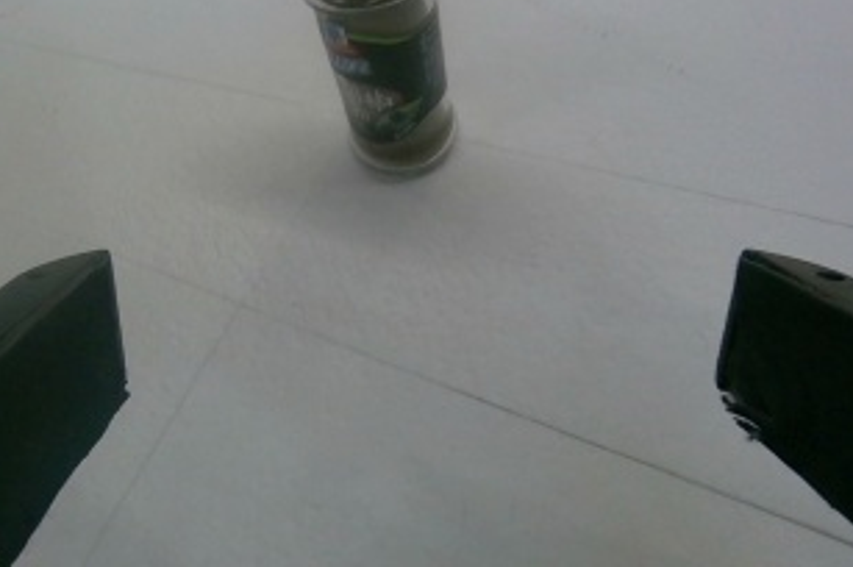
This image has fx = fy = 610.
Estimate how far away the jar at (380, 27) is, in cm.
18.3
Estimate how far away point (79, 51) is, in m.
0.320
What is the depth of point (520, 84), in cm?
24.4
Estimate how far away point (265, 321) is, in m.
0.207
